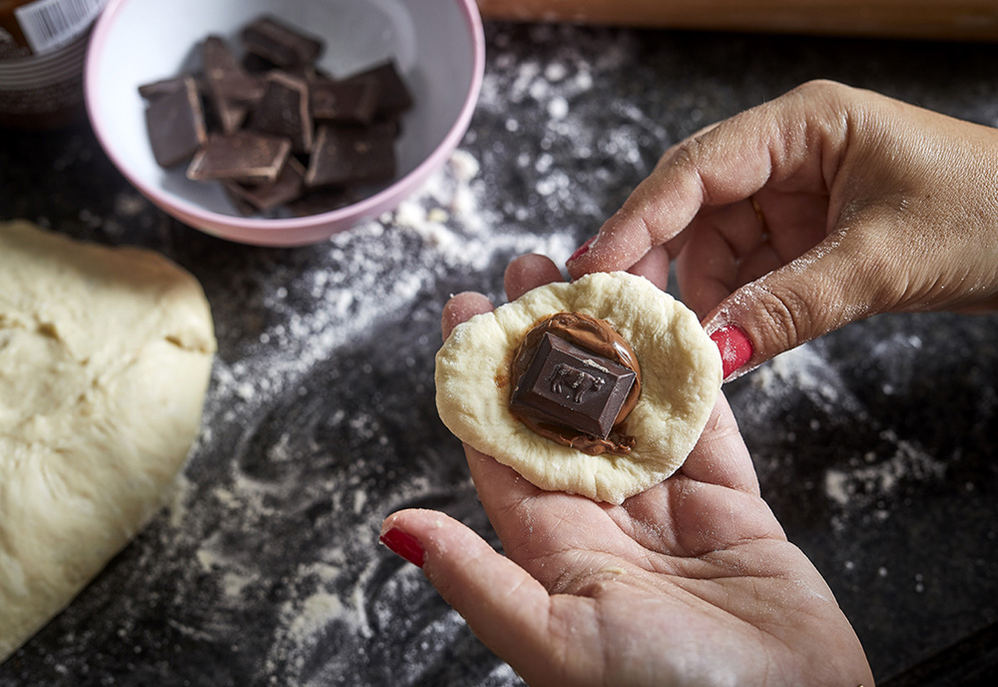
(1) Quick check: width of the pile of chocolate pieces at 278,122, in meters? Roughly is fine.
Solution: 0.09
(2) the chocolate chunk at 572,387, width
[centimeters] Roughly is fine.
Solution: 3
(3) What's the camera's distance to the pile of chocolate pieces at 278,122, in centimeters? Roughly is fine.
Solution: 33
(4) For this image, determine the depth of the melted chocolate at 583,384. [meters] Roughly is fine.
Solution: 0.24
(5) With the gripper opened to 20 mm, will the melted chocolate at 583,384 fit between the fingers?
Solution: no
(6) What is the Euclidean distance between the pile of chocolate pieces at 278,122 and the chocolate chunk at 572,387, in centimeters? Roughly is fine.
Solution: 16
